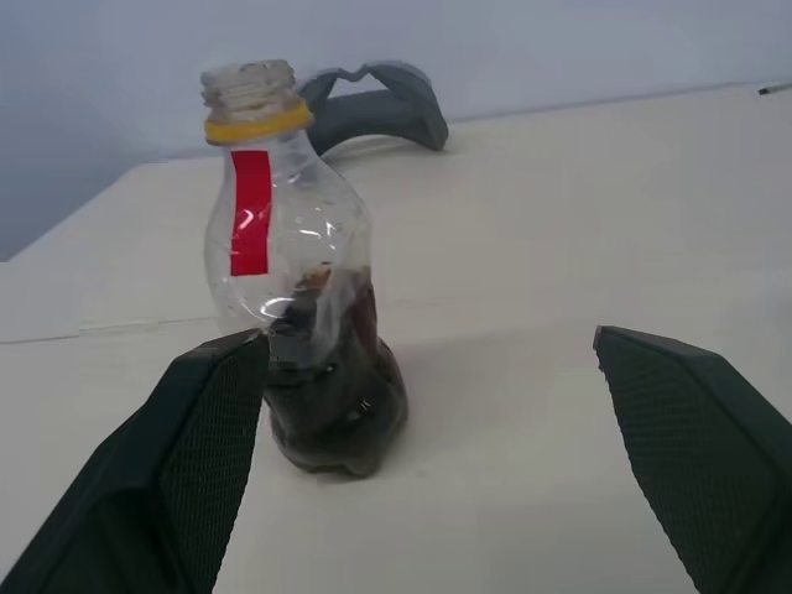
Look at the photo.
Image question: is the bottle up or down from the yellow cap @ x=295, y=118? Down.
To move the yellow cap @ x=295, y=118 onto the spot where the red strip label @ x=251, y=163 is, which way and how far in camera left/right, up/down and forward/back? [millimeters] 13 mm left; 14 mm down; 0 mm back.
